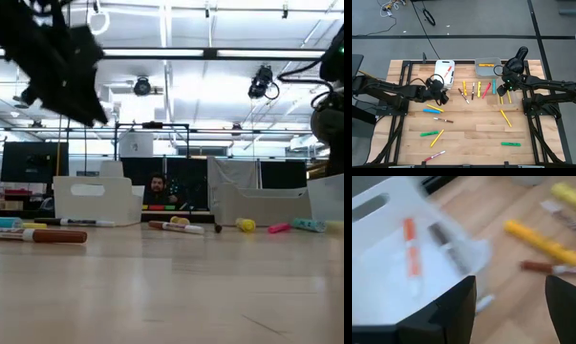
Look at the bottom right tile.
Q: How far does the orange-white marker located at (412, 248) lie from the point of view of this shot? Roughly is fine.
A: 316mm
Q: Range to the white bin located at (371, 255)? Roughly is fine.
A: 328mm
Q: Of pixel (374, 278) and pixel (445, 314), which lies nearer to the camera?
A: pixel (445, 314)
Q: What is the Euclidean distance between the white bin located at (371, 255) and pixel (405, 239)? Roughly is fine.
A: 54mm
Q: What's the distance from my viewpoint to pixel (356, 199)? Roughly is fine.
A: 293mm
